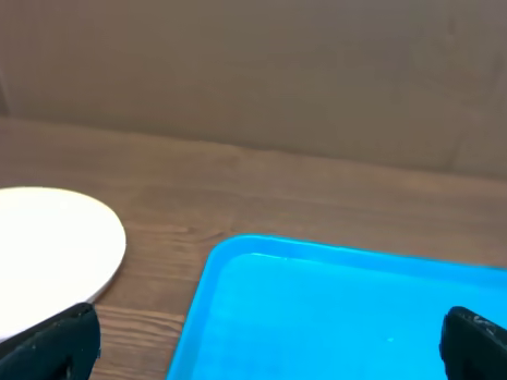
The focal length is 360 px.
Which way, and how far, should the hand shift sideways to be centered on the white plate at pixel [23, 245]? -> 9.2 inches left
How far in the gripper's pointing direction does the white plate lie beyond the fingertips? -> 8.1 inches
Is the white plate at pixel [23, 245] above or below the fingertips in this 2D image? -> above
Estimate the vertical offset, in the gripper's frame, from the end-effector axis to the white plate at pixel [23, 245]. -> 4.5 inches down
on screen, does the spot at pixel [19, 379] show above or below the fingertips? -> below
